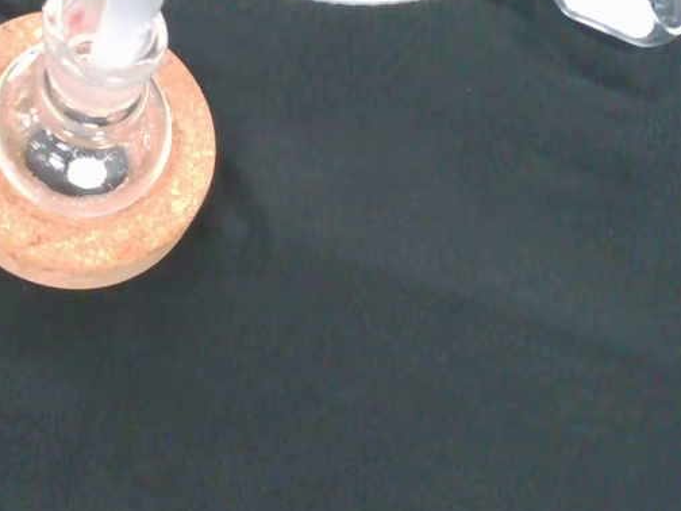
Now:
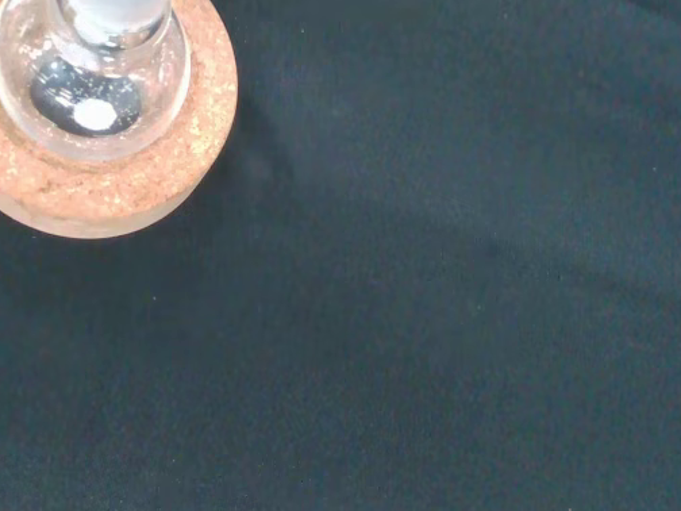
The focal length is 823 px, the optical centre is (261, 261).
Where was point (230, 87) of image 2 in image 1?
[208, 152]
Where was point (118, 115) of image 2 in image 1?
[108, 174]
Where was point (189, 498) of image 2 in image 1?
out of view
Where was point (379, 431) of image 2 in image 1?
[346, 476]
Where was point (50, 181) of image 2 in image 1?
[40, 236]
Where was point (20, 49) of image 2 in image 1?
[17, 117]
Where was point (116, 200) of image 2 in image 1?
[100, 254]
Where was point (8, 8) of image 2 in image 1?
[7, 80]
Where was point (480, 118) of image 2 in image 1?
[445, 182]
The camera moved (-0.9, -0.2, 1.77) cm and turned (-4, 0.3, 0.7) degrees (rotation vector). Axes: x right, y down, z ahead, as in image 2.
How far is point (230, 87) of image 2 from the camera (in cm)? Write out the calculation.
Same point in image 1: (208, 152)
Lens distortion: small
Corrected for the turn = (208, 152) rotated by (4, -0.3, -0.7) degrees = (201, 94)
Shift in x = 201 - 230 = -29 px
Pixels from centre = 201 - 261 = -60 px
Depth = (focal length * move right - pixels from centre * move ahead) / shift = (823 * (-0.9) - (-60) * 1.77) / (-29) = (-740.7 - (-106.2)) / (-29) = -634.5 / (-29) = 21.9 cm
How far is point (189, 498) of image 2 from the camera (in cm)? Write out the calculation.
Same point in image 1: out of view, so can't triangulate
Depth: about 23.1 cm
